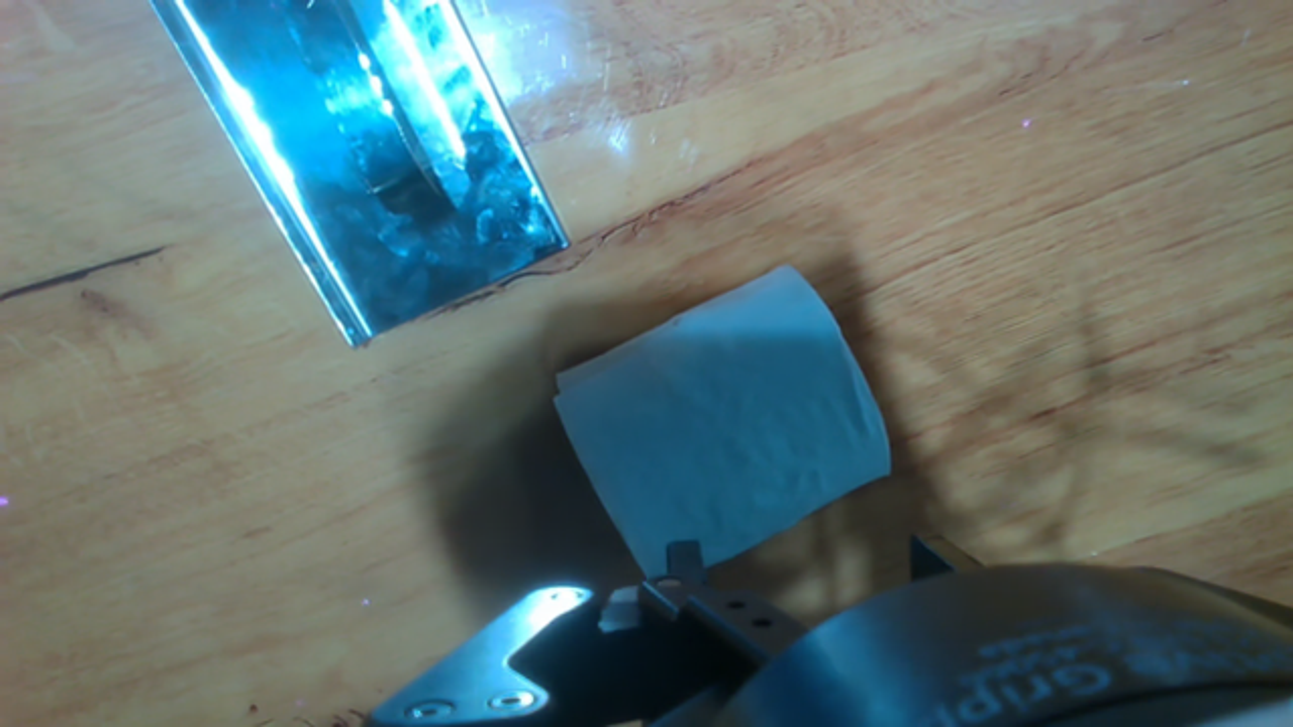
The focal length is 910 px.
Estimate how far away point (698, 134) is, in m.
0.400
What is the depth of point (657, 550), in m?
0.337
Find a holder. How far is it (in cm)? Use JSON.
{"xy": [364, 164], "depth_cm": 37.5}
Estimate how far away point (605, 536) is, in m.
0.432
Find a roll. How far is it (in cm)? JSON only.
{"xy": [722, 445], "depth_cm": 33.6}
